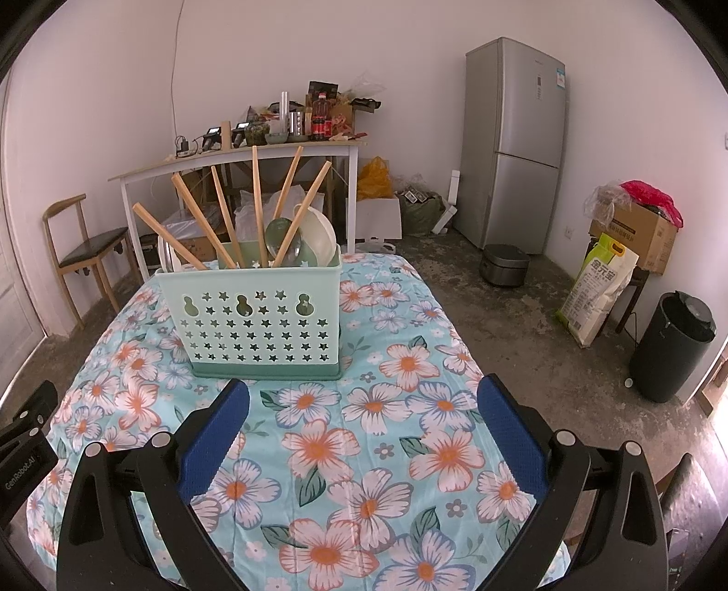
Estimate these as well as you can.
Q: is the camera less than 2900 millimetres away from the spot at (299,194)
True or false?
A: true
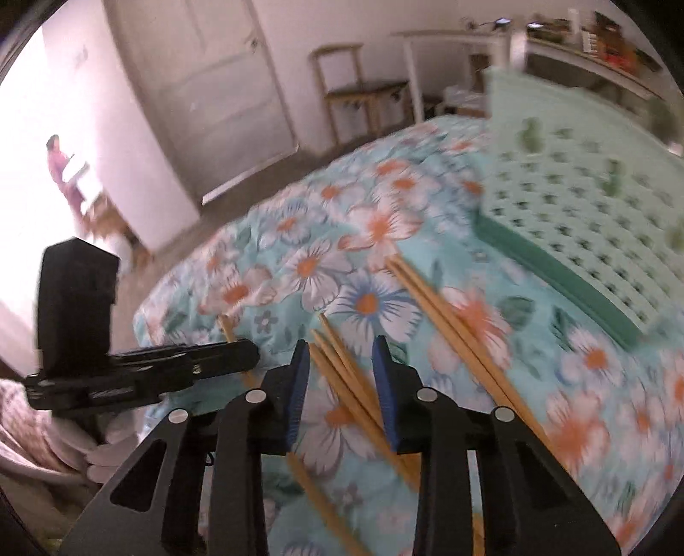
Q: is the camera less than 600 millimetres away from the spot at (234,258)
True or false?
A: true
